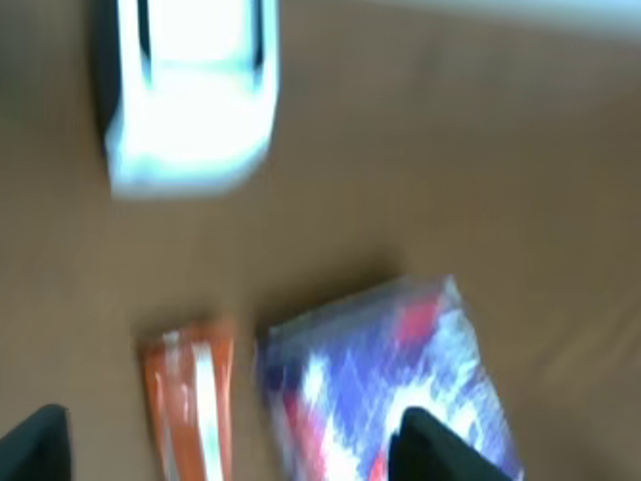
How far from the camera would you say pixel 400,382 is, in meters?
approximately 0.36 m
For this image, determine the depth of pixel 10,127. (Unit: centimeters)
approximately 32 cm
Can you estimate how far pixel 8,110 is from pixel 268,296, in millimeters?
approximately 192 mm
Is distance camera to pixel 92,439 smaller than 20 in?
yes
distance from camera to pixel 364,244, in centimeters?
approximately 45 cm
